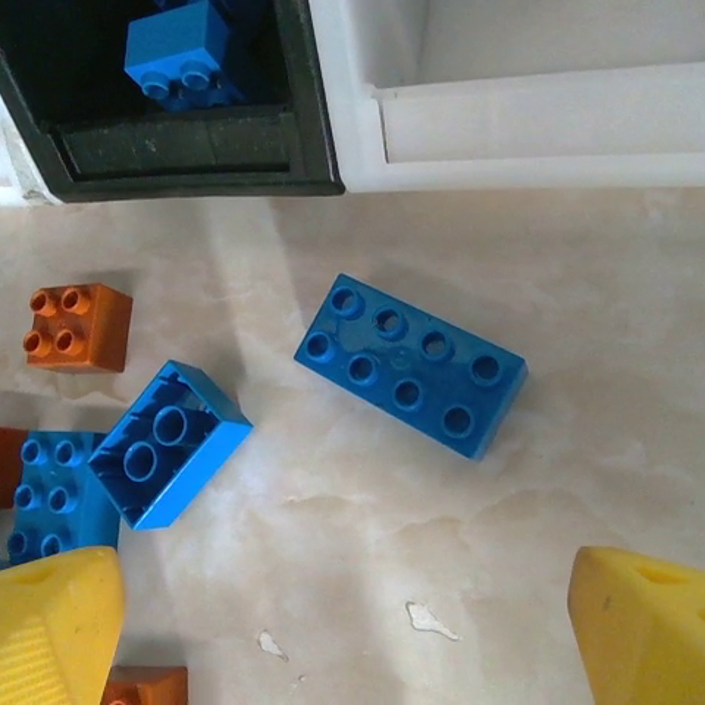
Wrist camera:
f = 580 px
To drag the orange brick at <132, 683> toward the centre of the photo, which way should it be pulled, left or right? Right.
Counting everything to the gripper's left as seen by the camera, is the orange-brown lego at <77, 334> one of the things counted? Yes.
